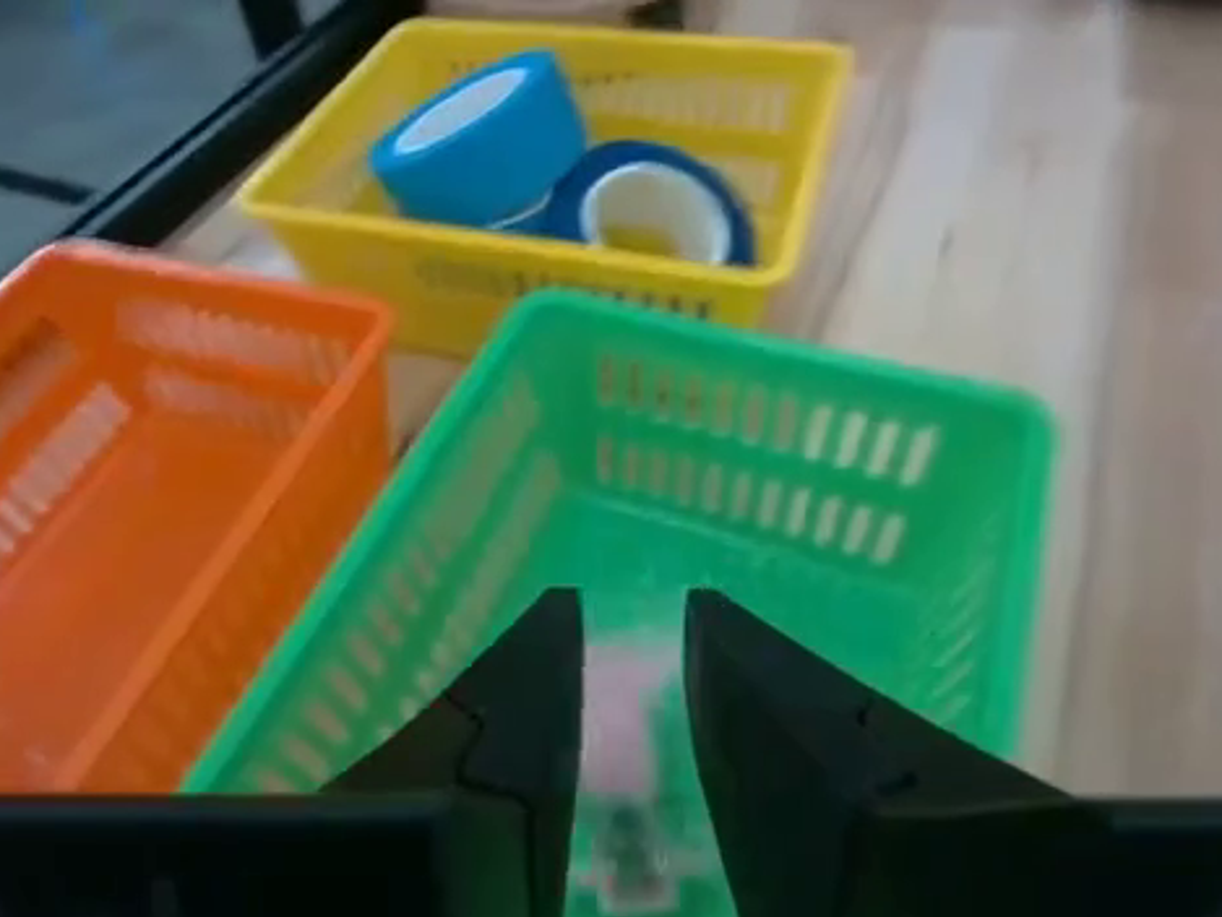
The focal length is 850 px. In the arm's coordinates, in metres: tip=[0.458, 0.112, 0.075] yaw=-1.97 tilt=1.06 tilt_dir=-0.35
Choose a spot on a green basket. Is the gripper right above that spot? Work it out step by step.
Green basket: at (764, 524)
Going straight down, the gripper lands at: (653, 827)
Error right in the image ≈ 0.033 m
Error up in the image ≈ 0.069 m
Image right, in the arm's axes = (cos(yaw), sin(yaw)) = (cos(-1.97), sin(-1.97)) = (-0.389, -0.921)
Image up, in the arm's axes = (-sin(yaw), cos(yaw)) = (0.921, -0.389)
Move = error right × image right + error up × image up = 0.033 × (-0.389, -0.921) + 0.069 × (0.921, -0.389) = (0.051, -0.057) m
Target = tip + move = (0.458, 0.112) + (0.051, -0.057) = (0.509, 0.055) m
Distance to move = √(0.051² + (-0.057)²) = 0.076 m
Lined up (within 0.02 m)? 0.076 ≥ 0.02, so no
